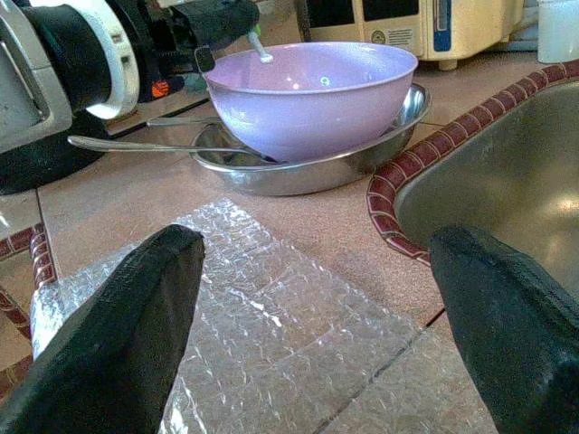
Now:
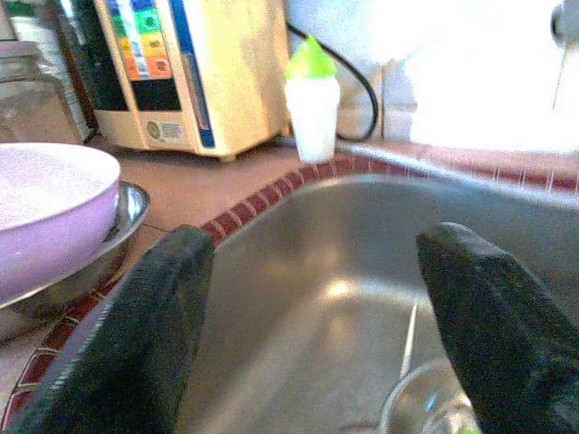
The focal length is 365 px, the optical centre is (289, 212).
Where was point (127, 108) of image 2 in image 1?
[352, 21]
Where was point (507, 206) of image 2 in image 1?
out of view
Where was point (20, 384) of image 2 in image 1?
[371, 211]
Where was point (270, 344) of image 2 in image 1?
hidden
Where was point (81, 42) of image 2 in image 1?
out of view
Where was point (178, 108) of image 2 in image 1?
[415, 12]
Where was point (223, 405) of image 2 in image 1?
hidden
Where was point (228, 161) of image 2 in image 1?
[449, 68]
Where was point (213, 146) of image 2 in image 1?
[448, 48]
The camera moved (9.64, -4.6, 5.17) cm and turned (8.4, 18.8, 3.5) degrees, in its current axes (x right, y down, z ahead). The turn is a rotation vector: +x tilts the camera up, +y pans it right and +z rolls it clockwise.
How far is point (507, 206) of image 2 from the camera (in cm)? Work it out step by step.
Same point in image 1: out of view, so can't triangulate
Estimated depth ~ 29.3 cm
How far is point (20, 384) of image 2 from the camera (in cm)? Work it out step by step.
Same point in image 1: (371, 211)
Lens distortion: small
Without the rotation = (371, 211) rotated by (-8.4, -18.8, -3.5) degrees = (251, 264)
Parallax in x = 251 - 20 = 231 px
Pixels from centre = 251 - 289 = -38 px
Depth = (focal length * move right - pixels from centre * move ahead) / parallax = (365 * 9.64 - (-38) * 5.17) / 231 = (3518.6 - (-196.46)) / 231 = 3715.06 / 231 = 16.1 cm
